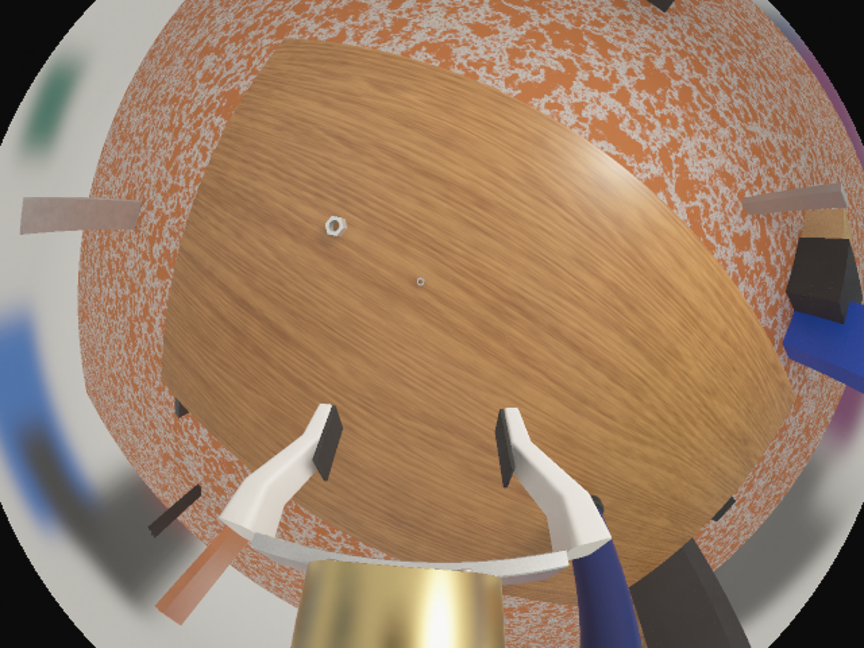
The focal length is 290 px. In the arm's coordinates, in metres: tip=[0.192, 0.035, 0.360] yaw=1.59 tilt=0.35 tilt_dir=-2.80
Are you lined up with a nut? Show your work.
Nut: at (340, 227)
Where the gripper would land: (455, 317)
Error right in the image ≈ -0.153 m
Error up in the image ≈ 0.122 m
Image right, in the arm's axes = (cos(yaw), sin(yaw)) = (cos(1.59), sin(1.59)) = (-0.019, 1.000)
Image up, in the arm's axes = (-sin(yaw), cos(yaw)) = (-1.000, -0.019)
Move = error right × image right + error up × image up = -0.153 × (-0.019, 1.000) + 0.122 × (-1.000, -0.019) = (-0.119, -0.155) m
Target = tip + move = (0.192, 0.035) + (-0.119, -0.155) = (0.073, -0.120) m
Distance to move = √((-0.119)² + (-0.155)²) = 0.195 m
Lined up (within 0.02 m)? 0.195 ≥ 0.02, so no
